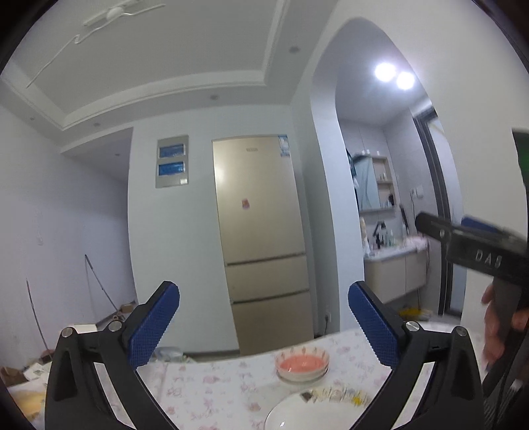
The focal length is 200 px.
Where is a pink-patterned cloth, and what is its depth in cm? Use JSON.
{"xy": [228, 394], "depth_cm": 35.7}
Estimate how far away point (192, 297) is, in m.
1.636
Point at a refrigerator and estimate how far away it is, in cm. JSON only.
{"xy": [260, 218], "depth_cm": 126.2}
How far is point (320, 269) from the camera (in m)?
1.694
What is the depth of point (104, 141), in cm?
170.8
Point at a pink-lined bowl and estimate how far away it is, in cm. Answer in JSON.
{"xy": [296, 363], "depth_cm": 40.1}
